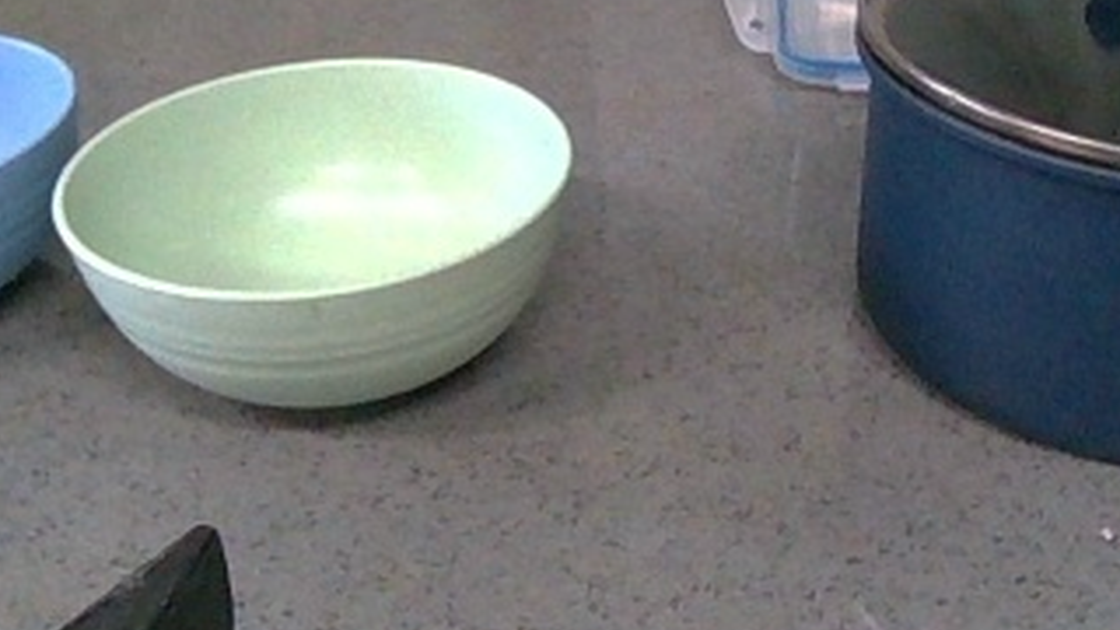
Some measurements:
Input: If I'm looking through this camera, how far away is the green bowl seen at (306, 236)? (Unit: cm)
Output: approx. 41.4 centimeters
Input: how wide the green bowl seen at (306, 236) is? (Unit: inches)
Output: approx. 4.7 inches
